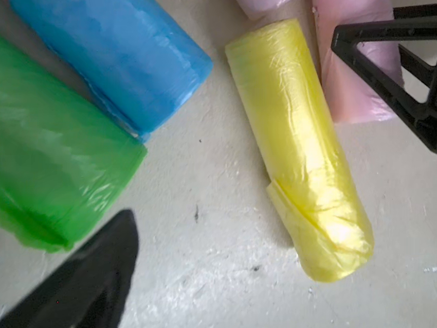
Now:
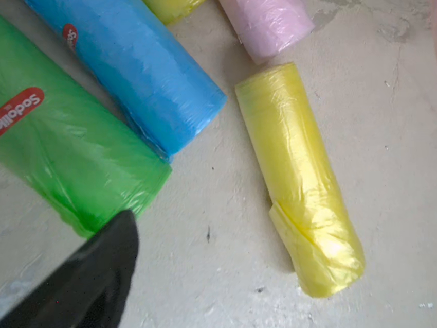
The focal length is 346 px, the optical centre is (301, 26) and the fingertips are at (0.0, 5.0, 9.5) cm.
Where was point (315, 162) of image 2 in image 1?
[321, 137]
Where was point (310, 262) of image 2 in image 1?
[314, 247]
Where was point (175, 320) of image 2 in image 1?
[160, 308]
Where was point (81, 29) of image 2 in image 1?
out of view
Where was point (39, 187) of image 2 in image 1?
out of view
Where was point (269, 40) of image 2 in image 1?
out of view
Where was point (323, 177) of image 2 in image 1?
[330, 154]
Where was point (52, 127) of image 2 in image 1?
out of view
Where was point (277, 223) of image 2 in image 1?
[276, 202]
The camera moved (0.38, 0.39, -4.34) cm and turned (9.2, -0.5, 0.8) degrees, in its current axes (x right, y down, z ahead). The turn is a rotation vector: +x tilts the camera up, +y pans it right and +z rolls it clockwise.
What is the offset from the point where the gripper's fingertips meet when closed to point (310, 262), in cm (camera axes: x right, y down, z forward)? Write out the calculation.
In image 1: (314, 247)
Lens distortion: small
Without the rotation = (314, 247) rotated by (-9.2, 0.5, -0.8) degrees = (323, 335)
Shift in y = 335 - 262 = 73 px
Pixels from centre = 335 - 26 = 309 px
Depth = (focal length * move down - pixels from centre * move ahead) / shift = (346 * 0.39 - 309 * (-4.34)) / 73 = (134.94 - (-1341.06)) / 73 = 1476 / 73 = 20.2 cm
Right of the camera: about 0.5 cm
Down from the camera: about 12.9 cm
From the fingertips = (right, down, depth) - fingertips = (0.5, 12.9, 20.2) - (0.0, 5.0, 9.5) = (0.5, 7.9, 10.7) cm
Between the fingers? no
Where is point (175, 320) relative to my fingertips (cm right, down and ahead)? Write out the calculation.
In image 1: (160, 308)
Lens distortion: small
Without the rotation = (160, 308) rotated by (-9.2, 0.5, -0.8) degrees = (145, 416)
Shift in y = 416 - 320 = 96 px
Pixels from centre = 416 - 26 = 390 px
Depth = (focal length * move down - pixels from centre * move ahead) / shift = (346 * 0.39 - 390 * (-4.34)) / 96 = (134.94 - (-1692.6)) / 96 = 1827.54 / 96 = 19.0 cm
Right of the camera: about -6.9 cm
Down from the camera: about 15.2 cm
From the fingertips = (right, down, depth) - fingertips = (-6.9, 15.2, 19.0) - (0.0, 5.0, 9.5) = (-6.9, 10.2, 9.5) cm
Between the fingers? no
